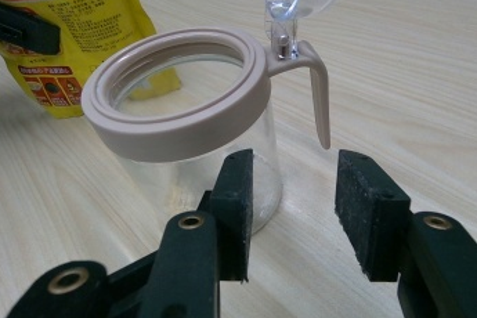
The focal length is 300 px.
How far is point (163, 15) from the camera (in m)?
0.40
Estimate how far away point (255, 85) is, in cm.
11.4
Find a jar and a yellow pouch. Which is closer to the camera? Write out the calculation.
Jar: pixel (173, 130), depth ≈ 10.2 cm
Yellow pouch: pixel (101, 20), depth ≈ 22.1 cm
Compare the depths: 10.2 < 22.1
Answer: jar
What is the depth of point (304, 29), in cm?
33.6
